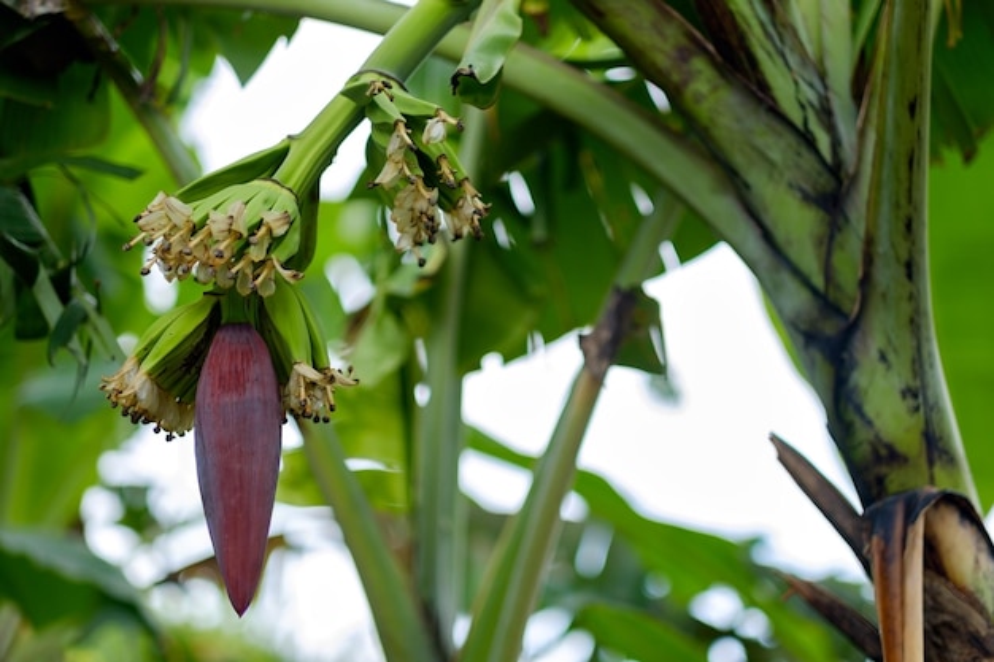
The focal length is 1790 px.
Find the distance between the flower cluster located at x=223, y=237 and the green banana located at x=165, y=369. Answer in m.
~0.12 m
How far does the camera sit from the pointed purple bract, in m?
The pointed purple bract sits about 1.24 m away.
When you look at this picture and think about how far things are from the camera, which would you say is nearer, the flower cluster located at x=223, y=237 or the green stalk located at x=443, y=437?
The flower cluster is closer.
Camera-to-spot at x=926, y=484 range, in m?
The spot at x=926, y=484 sits about 1.60 m away.
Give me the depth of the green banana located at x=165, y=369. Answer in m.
Roughly 1.33 m.
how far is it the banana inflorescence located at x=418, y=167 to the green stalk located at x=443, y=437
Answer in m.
Roughly 1.00 m in a straight line.
